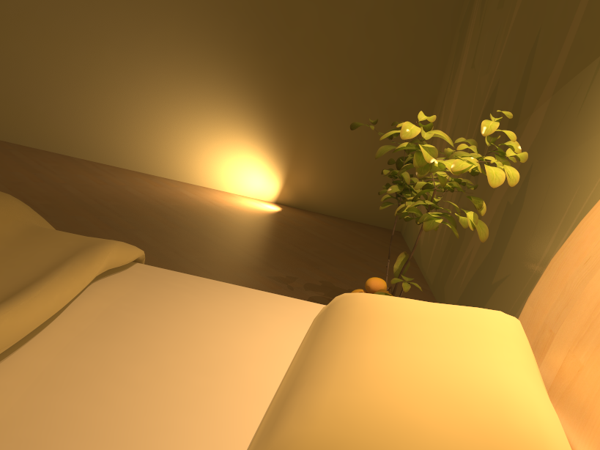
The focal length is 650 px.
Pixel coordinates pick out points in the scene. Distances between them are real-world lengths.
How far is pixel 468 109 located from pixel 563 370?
2271mm

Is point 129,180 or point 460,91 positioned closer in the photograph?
point 460,91

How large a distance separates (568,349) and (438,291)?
1.83 meters

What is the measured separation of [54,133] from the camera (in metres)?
4.37

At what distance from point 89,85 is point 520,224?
308cm

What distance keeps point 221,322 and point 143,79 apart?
10.6 ft

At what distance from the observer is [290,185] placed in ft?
14.5

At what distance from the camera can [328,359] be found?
1.05m

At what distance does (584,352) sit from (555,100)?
1.22 meters

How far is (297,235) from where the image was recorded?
12.3 ft

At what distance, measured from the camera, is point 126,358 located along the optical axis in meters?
1.14

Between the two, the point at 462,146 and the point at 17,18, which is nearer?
the point at 462,146

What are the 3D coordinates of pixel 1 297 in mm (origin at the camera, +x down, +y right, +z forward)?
(130, -539, 1164)

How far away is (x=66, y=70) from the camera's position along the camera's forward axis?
168 inches

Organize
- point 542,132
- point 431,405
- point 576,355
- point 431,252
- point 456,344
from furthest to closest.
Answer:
point 431,252 → point 542,132 → point 576,355 → point 456,344 → point 431,405

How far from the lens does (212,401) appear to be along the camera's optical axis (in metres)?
1.07

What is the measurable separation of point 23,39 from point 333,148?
2.16 meters

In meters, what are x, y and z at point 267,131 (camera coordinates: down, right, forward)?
(-0.62, -0.22, 4.34)

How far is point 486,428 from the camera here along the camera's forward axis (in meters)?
0.86

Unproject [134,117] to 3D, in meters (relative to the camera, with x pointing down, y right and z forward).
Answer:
(-0.72, -1.11, 4.33)

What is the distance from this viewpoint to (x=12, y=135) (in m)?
4.38

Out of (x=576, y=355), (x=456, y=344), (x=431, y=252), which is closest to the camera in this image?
(x=456, y=344)

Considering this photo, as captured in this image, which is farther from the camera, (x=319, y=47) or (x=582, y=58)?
(x=319, y=47)
